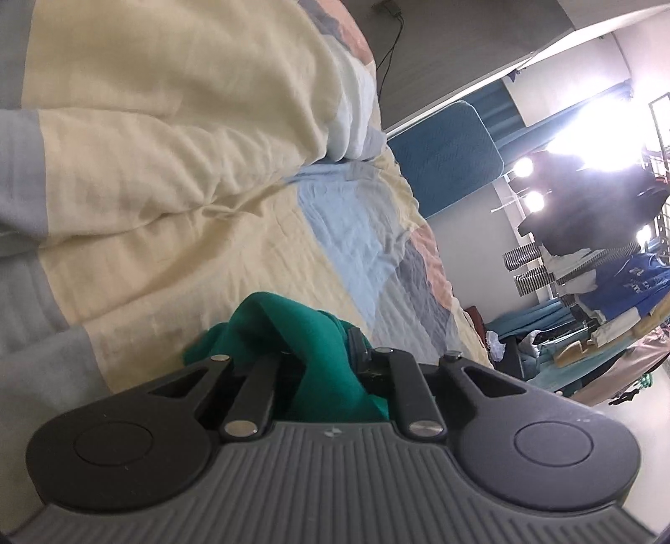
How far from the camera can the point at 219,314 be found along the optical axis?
0.169m

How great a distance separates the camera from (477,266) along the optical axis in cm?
232.0

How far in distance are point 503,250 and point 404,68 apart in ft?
5.452

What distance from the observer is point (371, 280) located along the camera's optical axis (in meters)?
0.402

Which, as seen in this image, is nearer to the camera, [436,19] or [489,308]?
[436,19]

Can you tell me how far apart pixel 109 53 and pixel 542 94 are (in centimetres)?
228.5

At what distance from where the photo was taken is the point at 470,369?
8.7cm

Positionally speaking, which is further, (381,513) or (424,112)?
(424,112)

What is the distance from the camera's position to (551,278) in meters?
1.558

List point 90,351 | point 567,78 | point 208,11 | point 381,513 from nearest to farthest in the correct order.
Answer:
point 381,513 → point 90,351 → point 208,11 → point 567,78

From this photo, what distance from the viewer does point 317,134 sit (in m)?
0.273

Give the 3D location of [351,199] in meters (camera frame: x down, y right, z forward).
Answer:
(-0.091, 0.025, 0.445)

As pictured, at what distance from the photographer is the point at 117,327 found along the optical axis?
0.108 m

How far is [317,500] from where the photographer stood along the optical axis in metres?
0.042

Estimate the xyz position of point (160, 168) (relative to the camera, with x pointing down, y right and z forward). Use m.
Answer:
(-0.049, -0.089, 0.140)

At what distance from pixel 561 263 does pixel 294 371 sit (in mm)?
1896

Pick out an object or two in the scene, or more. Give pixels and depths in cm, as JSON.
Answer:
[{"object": "green garment", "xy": [301, 334], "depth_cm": 10.4}, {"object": "patchwork quilt", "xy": [210, 251], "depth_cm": 17.5}]

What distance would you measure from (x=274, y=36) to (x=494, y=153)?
123.1 cm
